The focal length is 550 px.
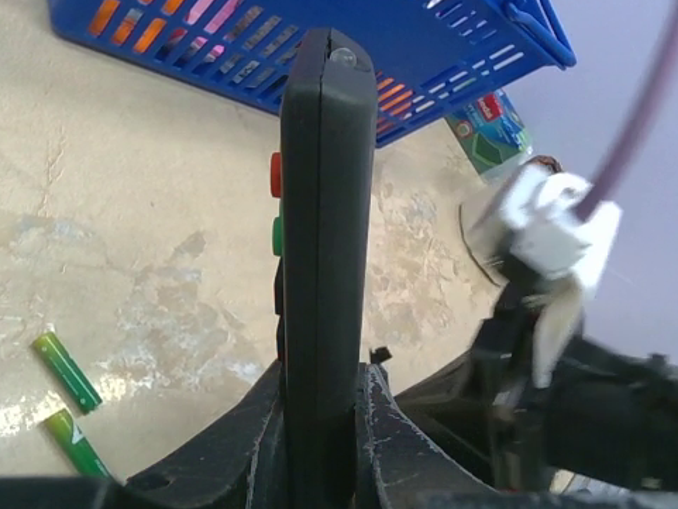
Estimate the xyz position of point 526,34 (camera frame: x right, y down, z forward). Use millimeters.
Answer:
(140, -164, 412)

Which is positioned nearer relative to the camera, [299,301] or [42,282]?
[299,301]

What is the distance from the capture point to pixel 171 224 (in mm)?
357

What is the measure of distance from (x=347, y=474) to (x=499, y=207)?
0.392 ft

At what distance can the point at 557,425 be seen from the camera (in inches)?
8.72

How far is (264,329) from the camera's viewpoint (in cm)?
37.6

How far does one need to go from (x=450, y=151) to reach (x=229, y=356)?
1.625 ft

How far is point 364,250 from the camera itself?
8.9 centimetres

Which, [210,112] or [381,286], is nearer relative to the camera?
[210,112]

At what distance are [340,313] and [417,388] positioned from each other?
228mm

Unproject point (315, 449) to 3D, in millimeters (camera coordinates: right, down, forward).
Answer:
(-5, 37, 102)

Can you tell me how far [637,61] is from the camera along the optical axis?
700mm

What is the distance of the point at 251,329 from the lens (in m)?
0.368

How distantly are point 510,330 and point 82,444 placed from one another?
0.202 meters

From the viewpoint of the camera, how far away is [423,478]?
0.072 m

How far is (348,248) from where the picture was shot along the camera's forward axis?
0.086 metres

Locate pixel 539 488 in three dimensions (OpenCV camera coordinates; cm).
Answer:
(8.9, 10.4, 23.4)

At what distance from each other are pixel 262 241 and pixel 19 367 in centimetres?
19.0

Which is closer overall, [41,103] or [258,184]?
[41,103]

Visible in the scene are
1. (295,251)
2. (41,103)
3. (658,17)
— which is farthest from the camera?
(658,17)

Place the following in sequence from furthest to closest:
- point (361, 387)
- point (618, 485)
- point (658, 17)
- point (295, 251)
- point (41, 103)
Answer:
1. point (658, 17)
2. point (41, 103)
3. point (618, 485)
4. point (361, 387)
5. point (295, 251)

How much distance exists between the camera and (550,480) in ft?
0.802

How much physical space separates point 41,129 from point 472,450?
295 mm
